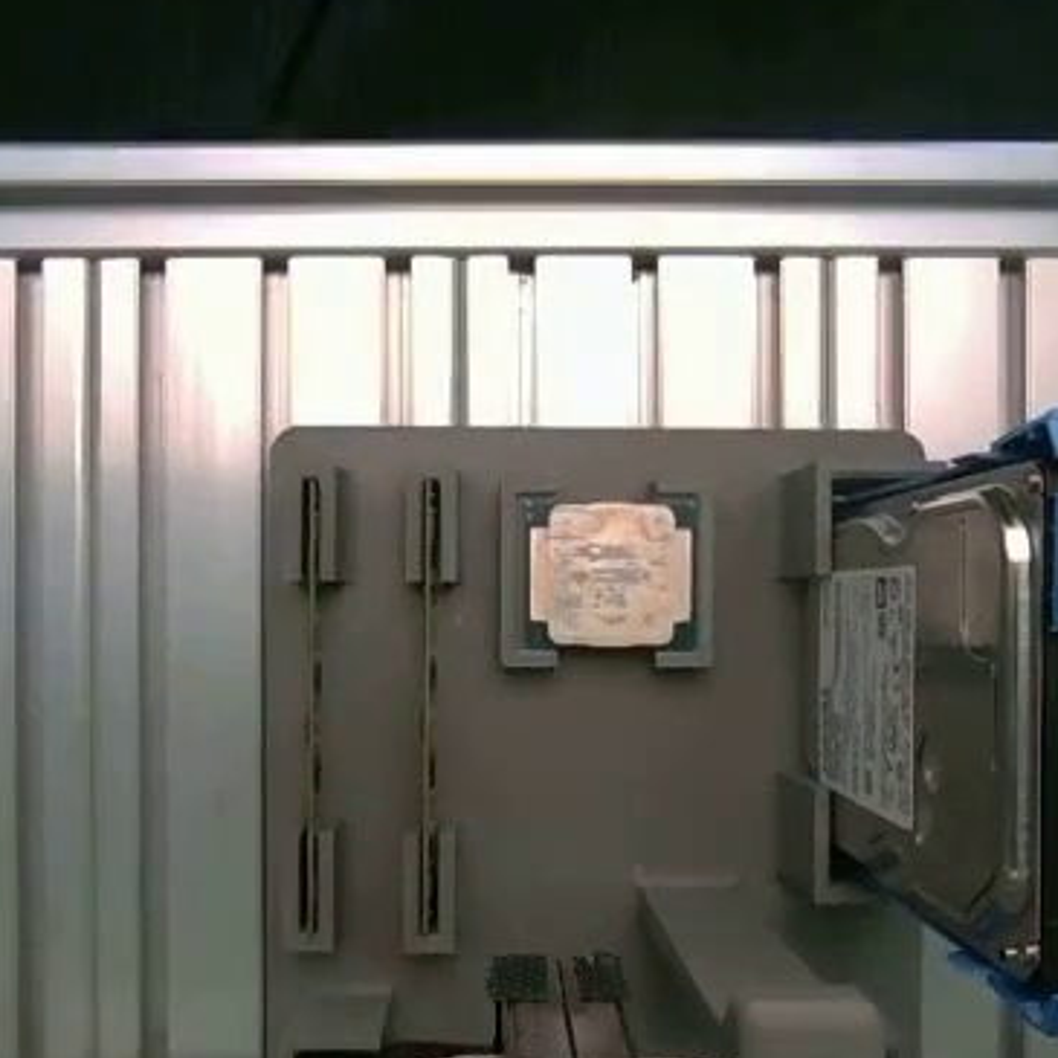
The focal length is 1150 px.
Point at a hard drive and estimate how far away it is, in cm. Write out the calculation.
Location: (978, 717)
Endpoints: (976, 468), (976, 955)
Size in pixels = 955 − 468 = 487 px
Real size ≈ 10.2 cm
Distance from the camera = focal length × real size / size in pixels = 1150 × 10.2 / 487 = 24.1 cm
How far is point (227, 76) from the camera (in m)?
1.167
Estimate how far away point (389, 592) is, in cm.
36.0
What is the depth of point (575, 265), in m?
0.368
